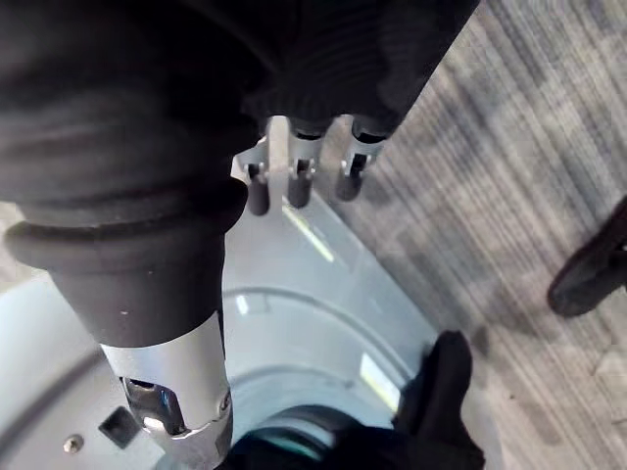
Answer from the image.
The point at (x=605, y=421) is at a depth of 21.8 in.
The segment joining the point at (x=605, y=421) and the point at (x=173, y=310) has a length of 33.6 in.
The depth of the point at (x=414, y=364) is 15.4 in.
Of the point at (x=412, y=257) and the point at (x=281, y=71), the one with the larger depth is the point at (x=412, y=257).
